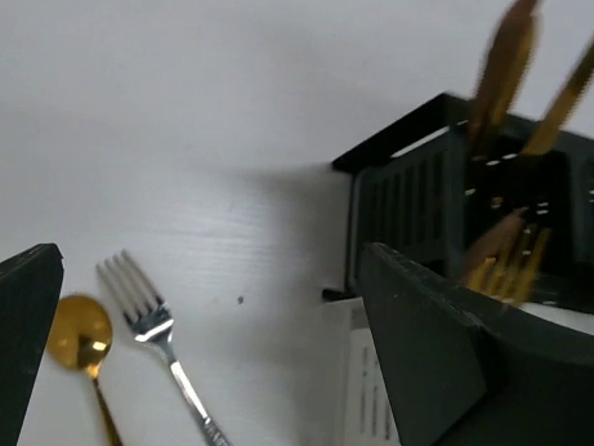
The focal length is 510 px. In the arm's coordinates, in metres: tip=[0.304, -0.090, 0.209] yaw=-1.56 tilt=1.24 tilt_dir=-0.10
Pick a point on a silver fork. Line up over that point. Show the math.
Silver fork: at (147, 313)
Where the gripper would land: (130, 319)
Gap right in the image ≈ 0.010 m
Gap up in the image ≈ 0.004 m
Image right, in the arm's axes = (cos(yaw), sin(yaw)) = (cos(-1.56), sin(-1.56)) = (0.011, -1.000)
Image up, in the arm's axes = (-sin(yaw), cos(yaw)) = (1.000, 0.011)
Move = gap right * image right + gap up * image up = 0.010 * (0.011, -1.000) + 0.004 * (1.000, 0.011) = (0.004, -0.010) m
Goal = tip + move = (0.304, -0.090) + (0.004, -0.010) = (0.308, -0.100) m
Distance to move = sqrt(0.004^2 + (-0.010)^2) = 0.011 m
Lined up before moving (within 0.02 m)? 0.011 < 0.02, so yes
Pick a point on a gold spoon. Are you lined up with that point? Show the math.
Gold spoon: at (77, 346)
Where the gripper would land: (130, 319)
Gap right in the image ≈ -0.031 m
Gap up in the image ≈ -0.017 m
Image right, in the arm's axes = (cos(yaw), sin(yaw)) = (cos(-1.56), sin(-1.56)) = (0.011, -1.000)
Image up, in the arm's axes = (-sin(yaw), cos(yaw)) = (1.000, 0.011)
Move = gap right * image right + gap up * image up = -0.031 * (0.011, -1.000) + (-0.017) * (1.000, 0.011) = (-0.017, 0.031) m
Goal = tip + move = (0.304, -0.090) + (-0.017, 0.031) = (0.287, -0.059) m
Distance to move = sqrt((-0.017)^2 + 0.031^2) = 0.035 m
Lined up (within 0.02 m)? 0.035 >= 0.02, so no
